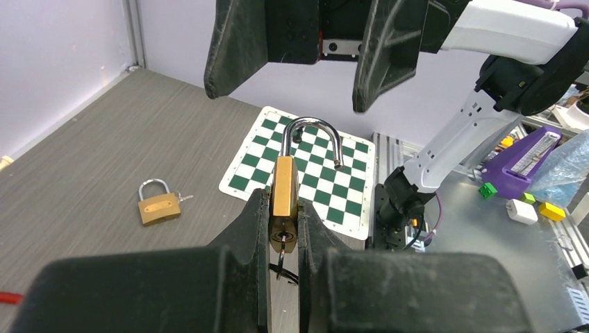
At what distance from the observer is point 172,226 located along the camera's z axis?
559 mm

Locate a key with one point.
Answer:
(281,251)

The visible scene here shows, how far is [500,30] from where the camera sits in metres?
0.32

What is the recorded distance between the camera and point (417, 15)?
166mm

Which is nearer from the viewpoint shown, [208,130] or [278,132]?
[208,130]

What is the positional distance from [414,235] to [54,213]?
27.85 inches

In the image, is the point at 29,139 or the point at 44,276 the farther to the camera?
the point at 29,139

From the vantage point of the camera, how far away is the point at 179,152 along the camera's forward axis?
0.68 metres

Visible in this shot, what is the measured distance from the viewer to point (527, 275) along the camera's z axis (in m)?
0.67

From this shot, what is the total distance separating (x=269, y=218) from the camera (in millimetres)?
119

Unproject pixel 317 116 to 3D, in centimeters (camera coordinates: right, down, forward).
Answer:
(6.7, -15.0, 89.4)

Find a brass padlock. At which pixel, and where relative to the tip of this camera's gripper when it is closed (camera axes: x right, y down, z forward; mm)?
(285,185), offset (-1, -10, -20)

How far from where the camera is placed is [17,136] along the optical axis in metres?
0.59

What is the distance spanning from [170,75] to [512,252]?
1.04 metres

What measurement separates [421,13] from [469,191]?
788 millimetres

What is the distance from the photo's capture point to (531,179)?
0.80m

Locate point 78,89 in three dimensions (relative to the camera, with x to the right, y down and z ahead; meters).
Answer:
(-0.514, -0.185, 0.709)

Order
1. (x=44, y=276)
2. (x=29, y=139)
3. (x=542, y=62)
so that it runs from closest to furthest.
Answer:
(x=44, y=276) < (x=542, y=62) < (x=29, y=139)

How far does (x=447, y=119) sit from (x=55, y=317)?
36.22 inches
